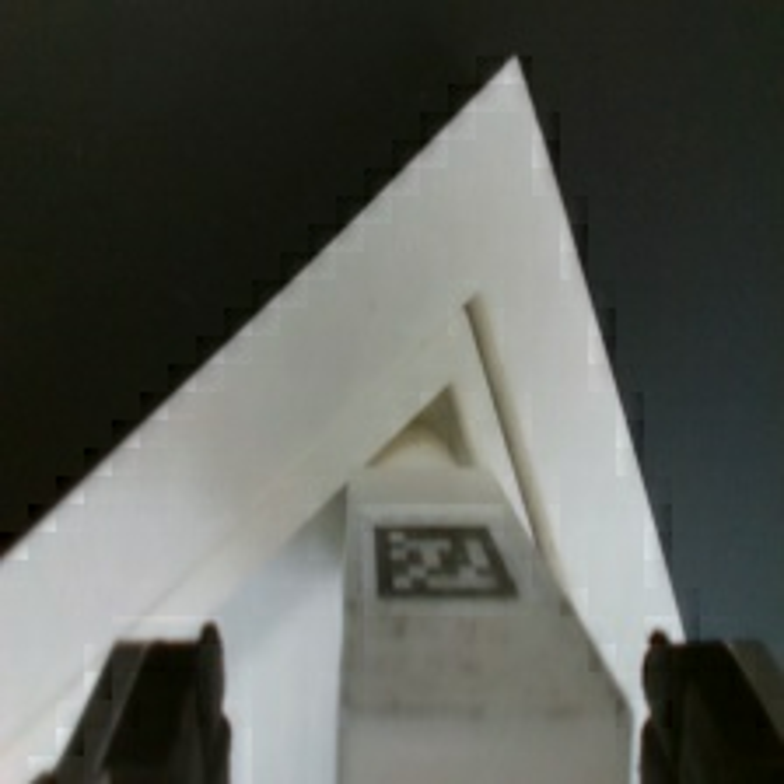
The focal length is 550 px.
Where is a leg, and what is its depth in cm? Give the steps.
Location: (439, 579)
Edges: (344, 624), (579, 624)
Apparent size = 579 − 344 = 235 px
Physical size ≈ 2.9 cm
Depth = focal length × physical size ÷ apparent size = 550 × 2.9 ÷ 235 = 6.8 cm
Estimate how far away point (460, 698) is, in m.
0.059
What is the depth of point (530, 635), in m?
0.067
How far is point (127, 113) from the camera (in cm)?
13.4
